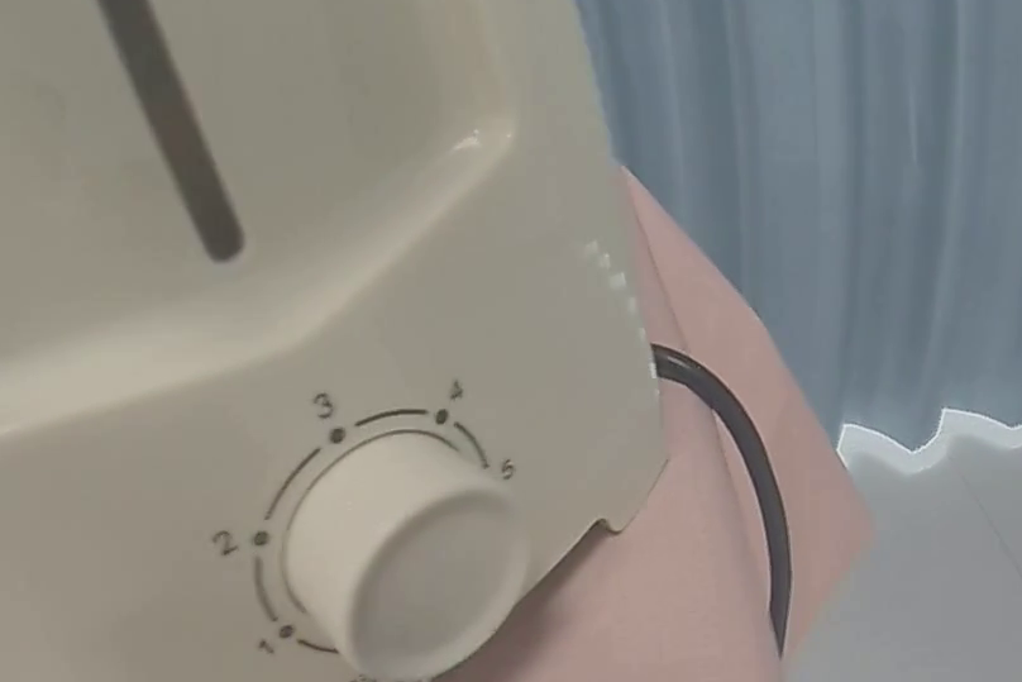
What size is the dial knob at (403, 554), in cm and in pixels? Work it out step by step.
Actual size ≈ 2.7 cm
Endpoints: (324, 639), (485, 468)
Size in pixels = sqrt((485 - 324)^2 + (639 - 468)^2) = 235 px
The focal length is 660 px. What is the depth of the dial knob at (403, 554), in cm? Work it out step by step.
Depth = focal length * actual size / size in pixels = 660 * 2.7 / 235 = 7.6 cm
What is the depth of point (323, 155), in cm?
7.2
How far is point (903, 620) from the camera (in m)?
0.82
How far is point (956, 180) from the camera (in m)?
0.77
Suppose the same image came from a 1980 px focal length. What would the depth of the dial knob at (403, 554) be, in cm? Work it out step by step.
Depth = focal length * actual size / size in pixels = 1980 * 2.7 / 235 = 22.7 cm
